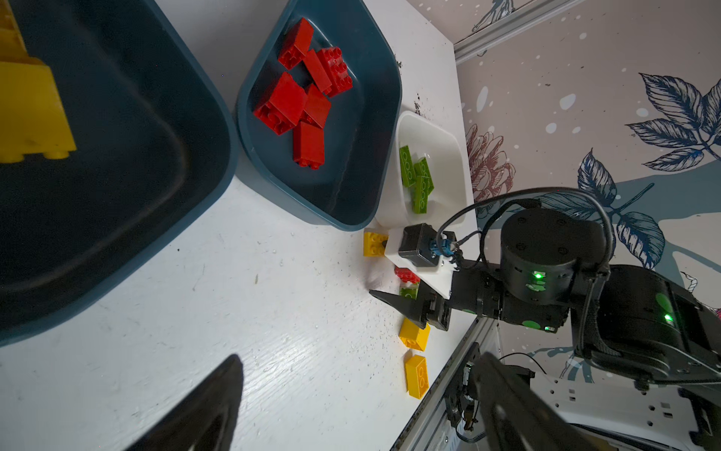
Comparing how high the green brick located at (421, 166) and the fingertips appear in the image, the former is higher.
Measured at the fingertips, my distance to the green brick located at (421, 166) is 0.425 metres.
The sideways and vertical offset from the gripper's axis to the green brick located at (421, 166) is 0.123 metres right and 0.042 metres down.
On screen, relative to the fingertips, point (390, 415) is lower.
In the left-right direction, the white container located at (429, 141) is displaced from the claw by 0.138 metres right.
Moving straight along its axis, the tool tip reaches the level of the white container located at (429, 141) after 0.425 metres.
